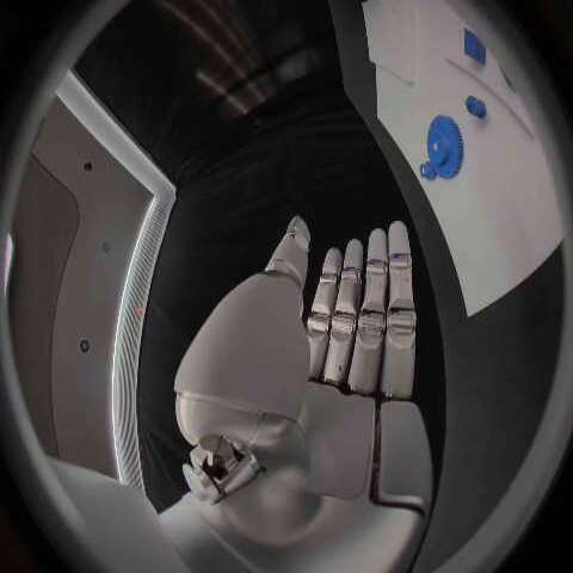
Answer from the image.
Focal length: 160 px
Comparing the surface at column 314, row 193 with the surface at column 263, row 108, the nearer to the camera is the surface at column 314, row 193.
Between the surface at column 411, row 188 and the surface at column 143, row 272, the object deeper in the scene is the surface at column 143, row 272.
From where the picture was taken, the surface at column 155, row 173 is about 51.6 inches away.
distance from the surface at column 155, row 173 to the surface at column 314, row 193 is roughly 73.4 inches
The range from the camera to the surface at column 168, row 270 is 45.4 inches.
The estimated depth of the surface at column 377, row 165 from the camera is 27.6 inches.
